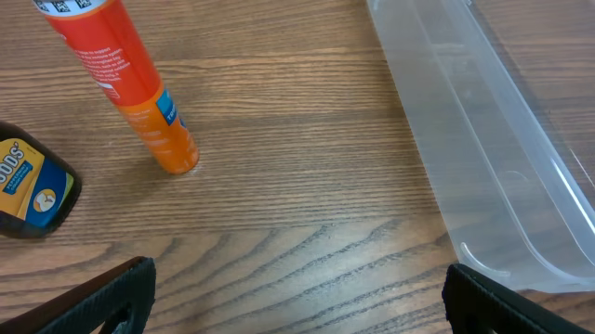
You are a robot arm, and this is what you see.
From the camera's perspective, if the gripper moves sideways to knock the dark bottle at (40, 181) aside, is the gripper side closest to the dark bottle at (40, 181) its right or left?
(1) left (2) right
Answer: 1
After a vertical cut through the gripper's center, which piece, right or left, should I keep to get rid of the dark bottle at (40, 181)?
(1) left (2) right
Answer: 2
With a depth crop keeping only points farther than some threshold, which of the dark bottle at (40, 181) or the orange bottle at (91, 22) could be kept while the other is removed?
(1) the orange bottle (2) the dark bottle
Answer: 2
